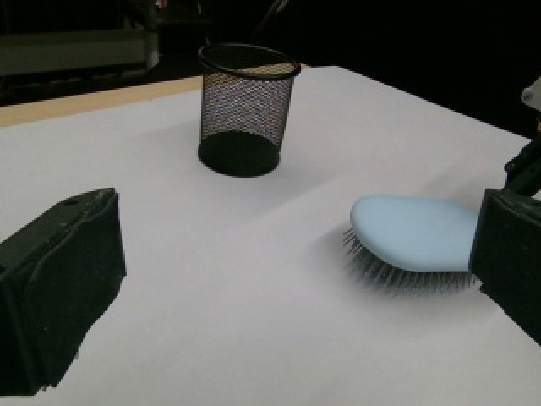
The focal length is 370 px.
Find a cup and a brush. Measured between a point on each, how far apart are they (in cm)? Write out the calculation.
Cup: pixel (240, 136), depth ≈ 32.2 cm
Brush: pixel (409, 235), depth ≈ 24.9 cm
Gap across the image ≈ 14.6 cm
Depth gap = 32.2 - 24.9 = 7.3 cm
Distance = √(gap across the image² + depth gap²) = √(14.6² + 7.3²) = 16.3 cm
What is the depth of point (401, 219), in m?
0.261
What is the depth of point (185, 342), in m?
0.206
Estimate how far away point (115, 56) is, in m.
1.656
